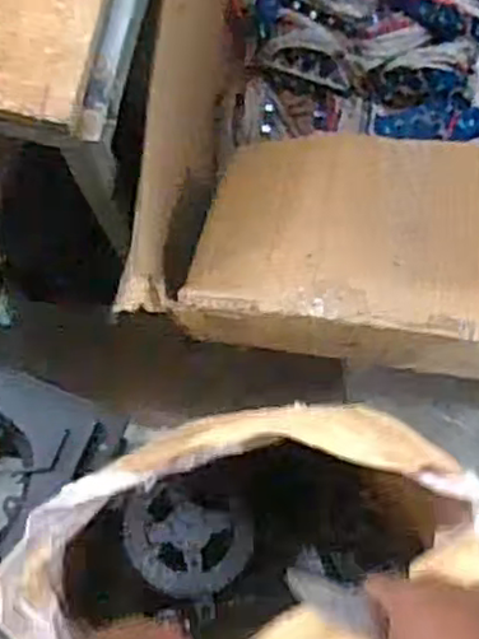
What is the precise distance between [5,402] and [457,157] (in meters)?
0.656

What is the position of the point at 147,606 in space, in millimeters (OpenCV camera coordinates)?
(-88, 278, 786)

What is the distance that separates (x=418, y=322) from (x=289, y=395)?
0.608m

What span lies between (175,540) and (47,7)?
49.4 centimetres

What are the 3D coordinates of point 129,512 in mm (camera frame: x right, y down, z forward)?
(-105, 187, 790)

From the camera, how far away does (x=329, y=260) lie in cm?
75.2

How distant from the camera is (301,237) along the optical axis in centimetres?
76.0

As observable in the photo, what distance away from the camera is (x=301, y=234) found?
760 millimetres

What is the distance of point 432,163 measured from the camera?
789 mm

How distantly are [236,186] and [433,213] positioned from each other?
188mm

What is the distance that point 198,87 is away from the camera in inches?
35.86

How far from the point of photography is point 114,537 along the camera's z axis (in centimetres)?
79.3

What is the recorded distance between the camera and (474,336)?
716 mm

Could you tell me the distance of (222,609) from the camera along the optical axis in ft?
2.644

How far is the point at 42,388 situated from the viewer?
3.566ft

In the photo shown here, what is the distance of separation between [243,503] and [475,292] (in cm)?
31.3

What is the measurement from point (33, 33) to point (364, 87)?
0.624m

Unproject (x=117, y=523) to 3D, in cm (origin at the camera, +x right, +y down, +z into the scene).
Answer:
(-11.5, 19.7, 78.7)
